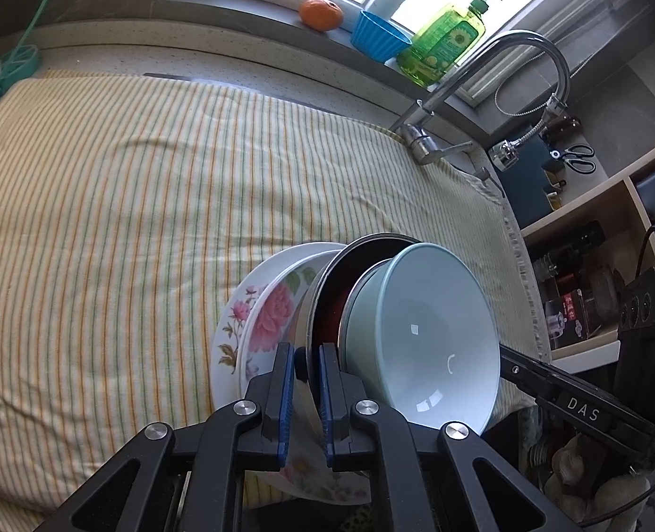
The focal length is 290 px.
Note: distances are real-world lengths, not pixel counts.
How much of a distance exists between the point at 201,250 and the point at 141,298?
0.196ft

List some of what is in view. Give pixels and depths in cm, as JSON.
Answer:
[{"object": "speckled stone table", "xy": [181, 57], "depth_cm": 31.9}]

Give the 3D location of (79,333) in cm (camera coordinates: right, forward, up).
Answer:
(-16.5, 13.7, -4.3)

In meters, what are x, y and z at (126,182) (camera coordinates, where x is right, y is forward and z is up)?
(-0.161, 0.188, 0.070)

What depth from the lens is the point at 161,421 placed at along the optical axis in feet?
0.482

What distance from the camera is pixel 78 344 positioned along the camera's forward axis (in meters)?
0.134

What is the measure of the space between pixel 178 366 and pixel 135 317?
0.045 metres

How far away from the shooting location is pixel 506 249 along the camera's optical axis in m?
0.485

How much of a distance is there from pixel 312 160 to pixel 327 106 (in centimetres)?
19.6

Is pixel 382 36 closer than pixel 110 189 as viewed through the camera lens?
No

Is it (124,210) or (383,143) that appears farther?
(383,143)

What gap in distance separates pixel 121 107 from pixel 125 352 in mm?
240

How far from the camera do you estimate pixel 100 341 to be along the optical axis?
14.4 centimetres

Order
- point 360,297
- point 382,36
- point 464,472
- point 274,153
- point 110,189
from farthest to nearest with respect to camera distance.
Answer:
point 382,36 > point 274,153 > point 110,189 > point 360,297 > point 464,472

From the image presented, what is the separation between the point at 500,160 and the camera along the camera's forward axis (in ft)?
1.437

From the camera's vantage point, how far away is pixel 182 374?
0.167 m

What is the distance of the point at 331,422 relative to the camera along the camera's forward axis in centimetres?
7.1

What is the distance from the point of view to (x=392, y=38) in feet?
1.227
